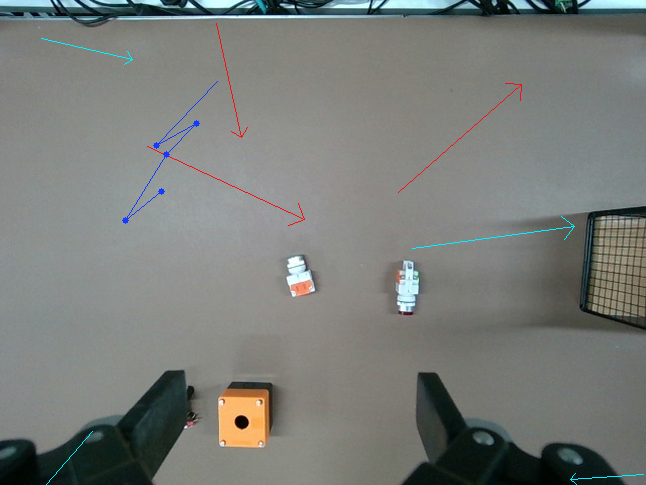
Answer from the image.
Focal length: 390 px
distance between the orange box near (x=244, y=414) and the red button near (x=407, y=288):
311 millimeters
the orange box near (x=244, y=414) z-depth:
588 millimeters
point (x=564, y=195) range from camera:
616 millimeters
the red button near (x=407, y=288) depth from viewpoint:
592 millimeters
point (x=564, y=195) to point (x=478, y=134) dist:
166 millimeters
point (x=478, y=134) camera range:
619 millimeters
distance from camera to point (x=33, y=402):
667 millimeters
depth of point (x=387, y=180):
628 millimeters
